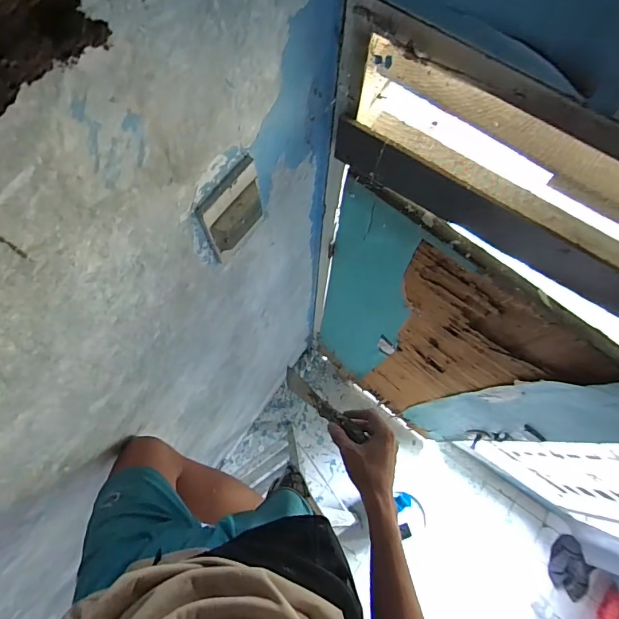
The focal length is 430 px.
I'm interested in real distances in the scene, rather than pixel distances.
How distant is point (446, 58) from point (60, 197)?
0.536 m

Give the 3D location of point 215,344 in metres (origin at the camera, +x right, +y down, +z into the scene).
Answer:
(-0.253, 0.094, 1.162)

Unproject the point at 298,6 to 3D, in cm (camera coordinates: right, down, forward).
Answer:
(-1.5, -39.8, 56.6)

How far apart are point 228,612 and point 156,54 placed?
0.551 metres

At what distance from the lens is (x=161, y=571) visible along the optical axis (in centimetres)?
47.4

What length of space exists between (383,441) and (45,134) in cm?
55.3

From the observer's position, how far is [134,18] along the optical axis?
374mm

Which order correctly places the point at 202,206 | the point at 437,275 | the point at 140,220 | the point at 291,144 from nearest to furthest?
the point at 140,220 < the point at 202,206 < the point at 291,144 < the point at 437,275

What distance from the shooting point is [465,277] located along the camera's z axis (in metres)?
0.983

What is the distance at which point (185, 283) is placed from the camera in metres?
0.789

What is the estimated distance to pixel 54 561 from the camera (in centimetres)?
101.7

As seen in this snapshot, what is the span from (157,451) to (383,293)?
1.458 meters

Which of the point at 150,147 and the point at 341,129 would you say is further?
the point at 341,129

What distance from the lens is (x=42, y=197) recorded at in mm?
403

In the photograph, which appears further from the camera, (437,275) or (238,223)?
(437,275)

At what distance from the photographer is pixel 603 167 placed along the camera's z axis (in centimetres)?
60.6

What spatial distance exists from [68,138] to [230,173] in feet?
0.991

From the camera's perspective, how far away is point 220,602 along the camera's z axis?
43.0 centimetres

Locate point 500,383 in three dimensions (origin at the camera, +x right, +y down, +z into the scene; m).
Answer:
(0.563, 0.219, 1.269)

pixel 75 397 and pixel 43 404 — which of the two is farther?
pixel 75 397

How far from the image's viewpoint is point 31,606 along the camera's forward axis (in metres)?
1.073

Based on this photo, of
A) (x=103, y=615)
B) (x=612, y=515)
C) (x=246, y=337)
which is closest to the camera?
(x=103, y=615)

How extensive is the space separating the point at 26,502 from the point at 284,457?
4.727ft
